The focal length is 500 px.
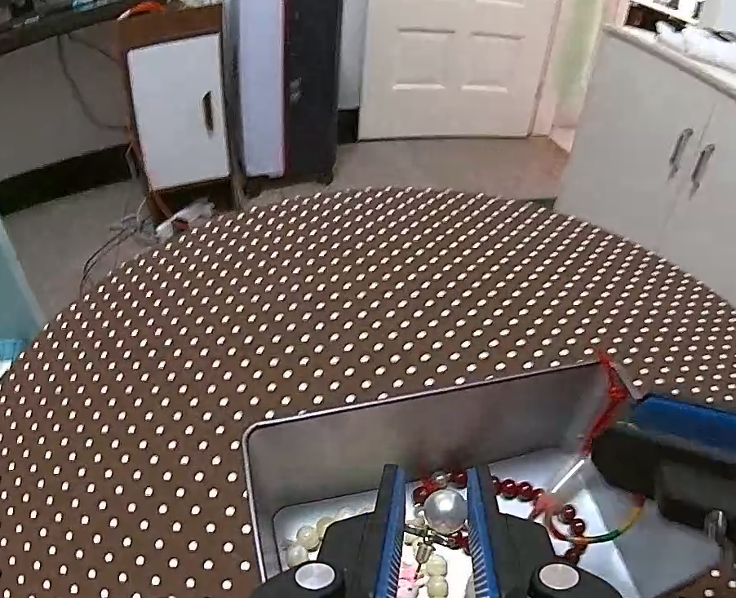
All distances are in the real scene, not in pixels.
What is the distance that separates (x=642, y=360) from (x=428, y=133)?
2.068 m

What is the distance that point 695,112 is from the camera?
834 mm

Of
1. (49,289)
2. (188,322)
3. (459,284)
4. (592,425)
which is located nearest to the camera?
(592,425)

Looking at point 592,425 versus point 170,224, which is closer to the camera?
point 592,425

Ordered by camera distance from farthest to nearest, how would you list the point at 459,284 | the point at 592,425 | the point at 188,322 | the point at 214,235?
the point at 214,235, the point at 459,284, the point at 188,322, the point at 592,425

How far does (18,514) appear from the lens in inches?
7.48

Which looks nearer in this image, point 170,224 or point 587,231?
point 587,231

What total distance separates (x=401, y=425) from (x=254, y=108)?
1584mm

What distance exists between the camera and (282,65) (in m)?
1.477

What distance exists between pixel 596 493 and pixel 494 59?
218.0cm

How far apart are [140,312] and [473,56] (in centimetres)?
205.9

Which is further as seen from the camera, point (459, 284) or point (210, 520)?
point (459, 284)

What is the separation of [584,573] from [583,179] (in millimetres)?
1351

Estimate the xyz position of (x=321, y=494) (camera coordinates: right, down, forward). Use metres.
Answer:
(-0.020, 0.080, 0.195)

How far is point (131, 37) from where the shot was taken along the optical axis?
113.3 cm

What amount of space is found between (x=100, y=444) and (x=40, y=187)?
7.102 feet

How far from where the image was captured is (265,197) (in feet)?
5.721

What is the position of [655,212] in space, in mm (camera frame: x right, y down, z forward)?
(656, -218, 1015)

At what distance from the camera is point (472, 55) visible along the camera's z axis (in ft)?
6.423

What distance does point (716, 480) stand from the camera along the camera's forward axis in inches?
3.22

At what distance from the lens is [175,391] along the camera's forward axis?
25.2 cm

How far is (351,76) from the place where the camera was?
6.538 feet

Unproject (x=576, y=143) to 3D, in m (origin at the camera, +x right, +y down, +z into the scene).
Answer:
(0.553, -0.439, 1.244)
